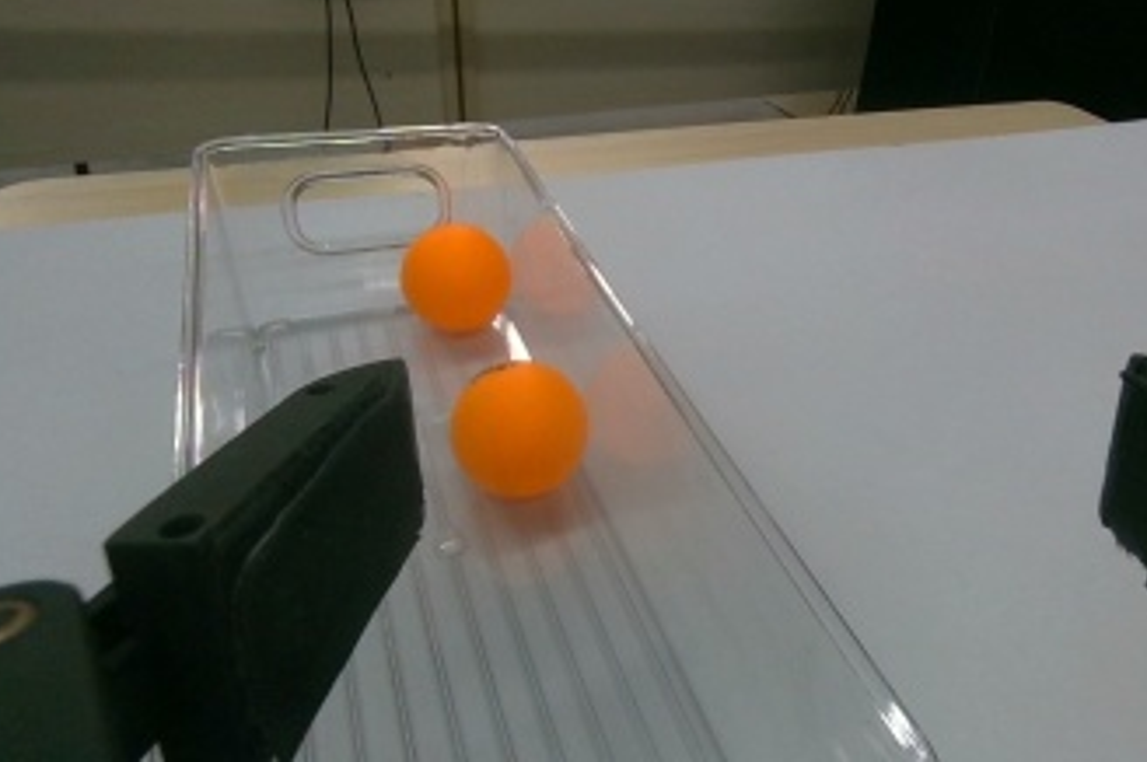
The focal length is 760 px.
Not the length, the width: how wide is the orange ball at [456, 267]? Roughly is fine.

About 4 centimeters

